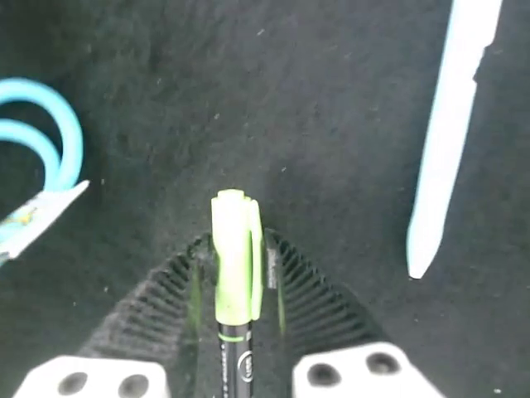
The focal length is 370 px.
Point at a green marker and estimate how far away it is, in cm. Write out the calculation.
Location: (236, 221)
Edge pixels: (215, 294), (262, 293)
Size in pixels = √((262 - 215)² + (294 - 293)²) = 47 px
Physical size ≈ 1.6 cm
Depth = focal length · physical size / size in pixels = 370 · 1.6 / 47 = 12.6 cm
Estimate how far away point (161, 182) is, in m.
0.149
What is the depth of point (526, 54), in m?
0.138
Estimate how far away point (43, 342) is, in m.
0.163
